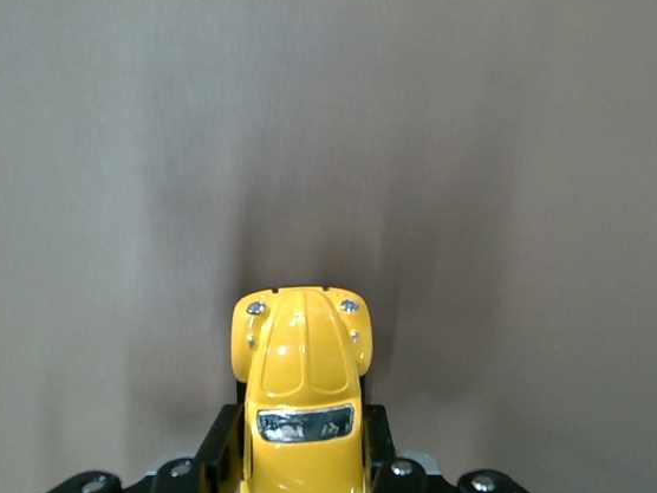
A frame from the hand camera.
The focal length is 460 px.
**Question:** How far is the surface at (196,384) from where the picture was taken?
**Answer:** roughly 0.162 metres

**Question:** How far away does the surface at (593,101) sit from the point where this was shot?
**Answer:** roughly 0.169 metres

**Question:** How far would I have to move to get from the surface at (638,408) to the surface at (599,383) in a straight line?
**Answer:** roughly 0.021 metres

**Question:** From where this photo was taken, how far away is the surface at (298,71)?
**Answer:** roughly 0.156 metres

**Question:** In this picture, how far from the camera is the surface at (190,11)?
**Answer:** roughly 0.151 metres

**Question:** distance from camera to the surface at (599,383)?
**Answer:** roughly 0.180 metres

